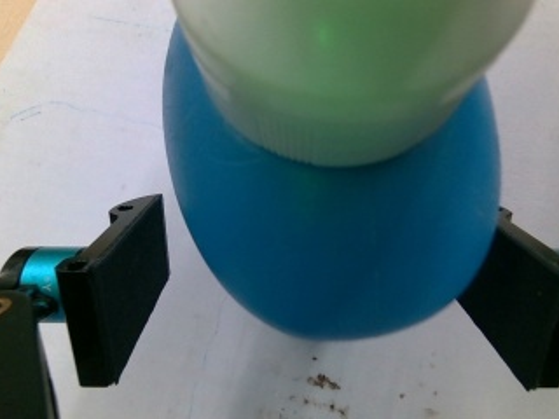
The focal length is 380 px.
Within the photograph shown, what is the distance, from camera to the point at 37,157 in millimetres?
236

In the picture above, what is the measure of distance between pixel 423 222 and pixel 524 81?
22.4 centimetres

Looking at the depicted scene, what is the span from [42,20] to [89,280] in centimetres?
28.7

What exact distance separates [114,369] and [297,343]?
0.134 metres

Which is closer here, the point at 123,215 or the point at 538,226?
the point at 123,215

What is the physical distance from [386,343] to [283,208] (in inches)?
5.90

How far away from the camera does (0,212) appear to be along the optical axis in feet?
0.740

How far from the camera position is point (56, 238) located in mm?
220

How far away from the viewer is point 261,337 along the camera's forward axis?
20.0 centimetres

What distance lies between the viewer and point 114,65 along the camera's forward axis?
0.256 metres

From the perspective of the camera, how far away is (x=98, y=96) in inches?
9.81

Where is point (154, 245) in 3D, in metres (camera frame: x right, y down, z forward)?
(-0.034, 0.010, 0.103)

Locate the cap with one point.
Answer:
[355, 70]

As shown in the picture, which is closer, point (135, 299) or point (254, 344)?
point (135, 299)

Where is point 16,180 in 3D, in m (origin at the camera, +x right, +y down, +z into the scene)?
(-0.166, -0.018, 0.232)

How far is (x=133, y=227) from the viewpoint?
88 millimetres

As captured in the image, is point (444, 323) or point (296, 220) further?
point (444, 323)

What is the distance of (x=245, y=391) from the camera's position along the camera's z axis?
19.2cm
